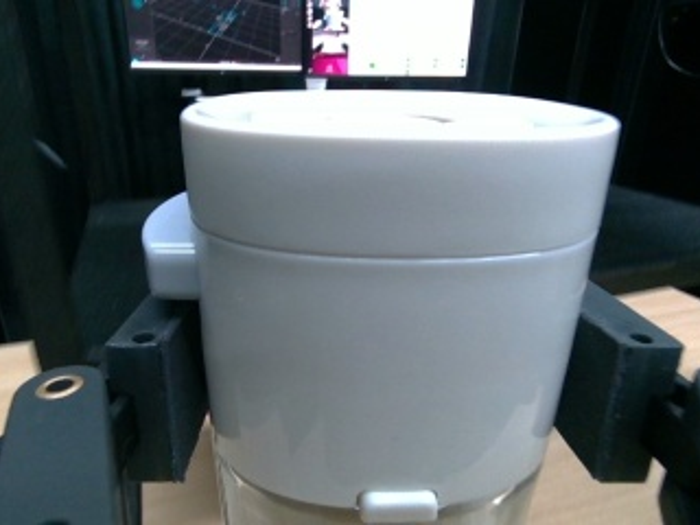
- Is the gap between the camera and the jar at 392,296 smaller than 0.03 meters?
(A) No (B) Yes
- A
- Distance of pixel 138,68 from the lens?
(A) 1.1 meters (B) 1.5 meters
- B
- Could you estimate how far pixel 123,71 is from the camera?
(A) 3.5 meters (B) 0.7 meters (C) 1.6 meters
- C
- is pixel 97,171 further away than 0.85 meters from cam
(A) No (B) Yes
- B
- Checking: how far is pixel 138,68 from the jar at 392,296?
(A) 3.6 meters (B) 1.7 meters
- B
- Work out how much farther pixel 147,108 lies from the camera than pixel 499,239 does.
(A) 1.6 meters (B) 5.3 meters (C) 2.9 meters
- A
